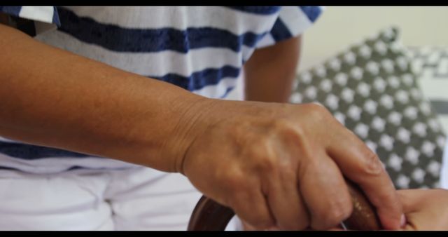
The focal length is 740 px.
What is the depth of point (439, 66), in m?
1.797
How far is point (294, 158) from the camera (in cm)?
71.4
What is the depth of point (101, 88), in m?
0.768
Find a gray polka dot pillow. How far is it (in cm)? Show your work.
Location: (380, 107)
Endpoints: (337, 55), (439, 177)
Span in the image = √((439 − 337)² + (177 − 55)²) = 159 px
Real span ≈ 37.0 cm
Depth = focal length × real span / span in the image = 740 × 37.0 / 159 = 172.2 cm
